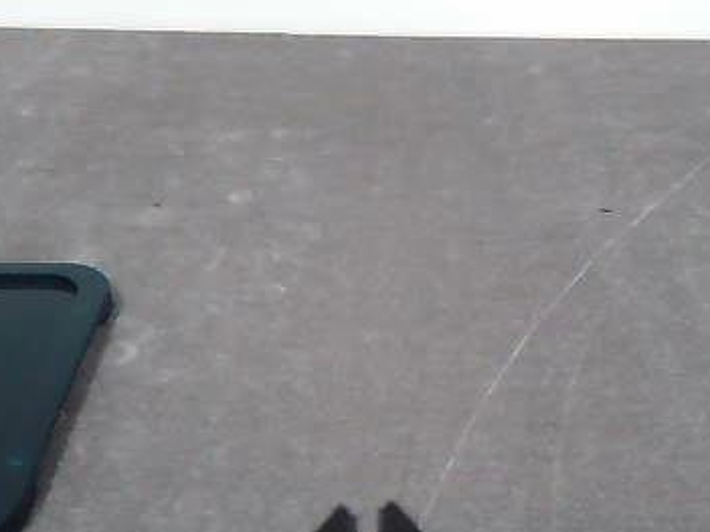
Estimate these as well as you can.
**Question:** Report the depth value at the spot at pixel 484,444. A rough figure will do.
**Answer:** about 0.31 meters

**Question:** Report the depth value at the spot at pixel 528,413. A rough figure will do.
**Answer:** about 0.32 meters

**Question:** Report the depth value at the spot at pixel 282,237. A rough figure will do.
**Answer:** about 0.43 meters

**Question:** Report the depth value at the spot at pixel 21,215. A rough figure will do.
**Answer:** about 0.44 meters

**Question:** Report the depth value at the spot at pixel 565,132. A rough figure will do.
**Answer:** about 0.54 meters

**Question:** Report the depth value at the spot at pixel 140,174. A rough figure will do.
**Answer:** about 0.48 meters

